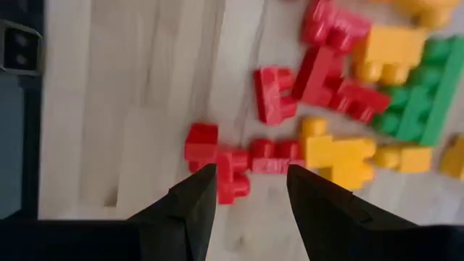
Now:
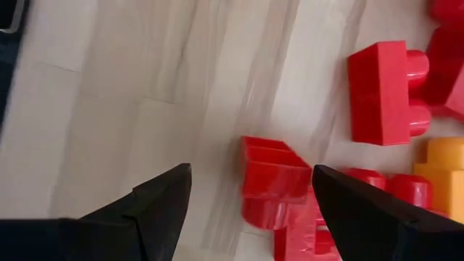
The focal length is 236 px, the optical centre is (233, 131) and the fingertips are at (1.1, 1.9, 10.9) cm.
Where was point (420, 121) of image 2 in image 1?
[288, 110]
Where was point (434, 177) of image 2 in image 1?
[300, 141]
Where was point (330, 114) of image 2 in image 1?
[245, 106]
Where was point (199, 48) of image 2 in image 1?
[158, 72]
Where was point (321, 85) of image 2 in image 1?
[238, 89]
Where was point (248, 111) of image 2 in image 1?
[193, 109]
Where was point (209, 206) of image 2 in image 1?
[174, 173]
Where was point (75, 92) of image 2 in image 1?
[83, 105]
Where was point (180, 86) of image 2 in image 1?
[150, 97]
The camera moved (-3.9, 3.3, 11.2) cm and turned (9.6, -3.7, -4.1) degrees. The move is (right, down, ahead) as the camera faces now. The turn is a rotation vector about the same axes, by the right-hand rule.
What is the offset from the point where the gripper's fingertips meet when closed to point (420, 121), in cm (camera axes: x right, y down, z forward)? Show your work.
In image 1: (288, 110)
Lens distortion: small
Without the rotation = (288, 110) rotated by (-9.6, 3.7, 4.1) degrees = (304, 154)
Disparity in x = 304 − 420 = -116 px
Pixels from centre = 304 − 233 = 71 px
Depth = (focal length × move right − pixels from centre × move ahead) ÷ disparity = (236 × (-3.9) − 71 × 11.2) ÷ (-116) = (-920.4 − 795.2) ÷ (-116) = -1715.6 ÷ (-116) = 14.8 cm
Right of the camera ≈ 12.0 cm
Down from the camera ≈ -0.6 cm
From the fingertips = (right, down, depth) − fingertips = (12.0, -0.6, 14.8) − (1.1, 1.9, 10.9) = (10.9, -2.5, 3.9) cm
Would closing now pinch that exact spot? no
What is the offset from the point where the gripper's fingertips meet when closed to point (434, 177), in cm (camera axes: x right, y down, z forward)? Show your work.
In image 1: (300, 141)
Lens distortion: small
Without the rotation = (300, 141) rotated by (-9.6, 3.7, 4.1) degrees = (316, 188)
Disparity in x = 316 − 434 = -118 px
Pixels from centre = 316 − 233 = 83 px
Depth = (focal length × move right − pixels from centre × move ahead) ÷ disparity = (236 × (-3.9) − 83 × 11.2) ÷ (-118) = (-920.4 − 929.6) ÷ (-118) = -1850 ÷ (-118) = 15.7 cm
Right of the camera ≈ 13.6 cm
Down from the camera ≈ 3.1 cm
From the fingertips = (right, down, depth) − fingertips = (13.6, 3.1, 15.7) − (1.1, 1.9, 10.9) = (12.5, 1.2, 4.8) cm
Would closing now pinch that exact spot? no
